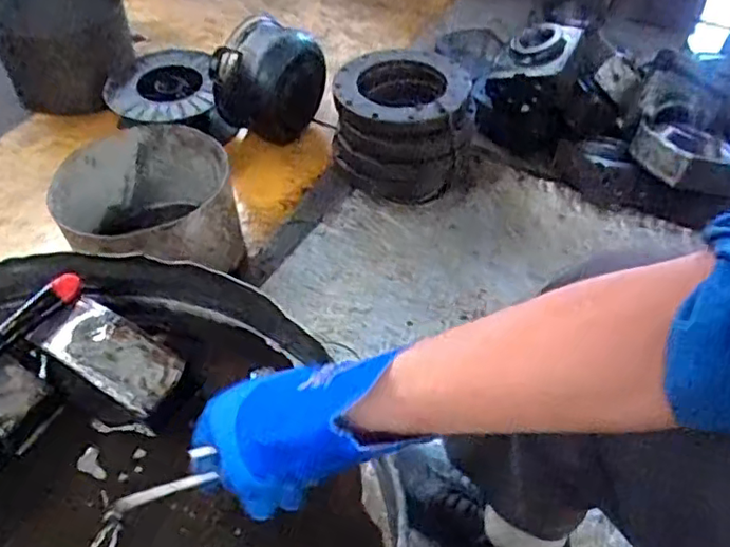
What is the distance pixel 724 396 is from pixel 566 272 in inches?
36.56

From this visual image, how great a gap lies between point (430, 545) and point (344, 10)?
5.179 feet

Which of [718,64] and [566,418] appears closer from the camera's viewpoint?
[566,418]

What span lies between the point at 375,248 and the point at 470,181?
0.276 metres

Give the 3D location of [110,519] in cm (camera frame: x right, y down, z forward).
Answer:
(-21.0, 20.2, 54.0)

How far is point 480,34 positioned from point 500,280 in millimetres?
828

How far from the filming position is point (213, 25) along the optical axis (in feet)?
6.008

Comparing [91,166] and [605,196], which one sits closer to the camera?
[91,166]

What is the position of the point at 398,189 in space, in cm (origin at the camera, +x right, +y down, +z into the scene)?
(6.7, -16.5, 131.1)

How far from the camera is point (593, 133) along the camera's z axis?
4.728 feet

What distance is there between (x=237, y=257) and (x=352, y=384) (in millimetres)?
795

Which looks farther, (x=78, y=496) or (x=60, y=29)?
(x=60, y=29)

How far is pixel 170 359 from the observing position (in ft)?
1.916

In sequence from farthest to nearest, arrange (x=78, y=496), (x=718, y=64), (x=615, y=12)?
(x=615, y=12) > (x=718, y=64) > (x=78, y=496)

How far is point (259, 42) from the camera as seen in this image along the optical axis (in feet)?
4.333

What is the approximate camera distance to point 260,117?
1.435 metres

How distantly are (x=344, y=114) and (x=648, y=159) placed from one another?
63.3cm

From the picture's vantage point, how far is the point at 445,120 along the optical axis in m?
1.259

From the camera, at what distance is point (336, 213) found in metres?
1.282

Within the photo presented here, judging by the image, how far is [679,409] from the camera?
350 mm

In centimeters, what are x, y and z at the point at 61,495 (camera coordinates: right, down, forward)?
(-25.5, 18.8, 55.5)

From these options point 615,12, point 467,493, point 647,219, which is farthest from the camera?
point 615,12

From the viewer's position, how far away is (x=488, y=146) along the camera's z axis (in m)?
1.465
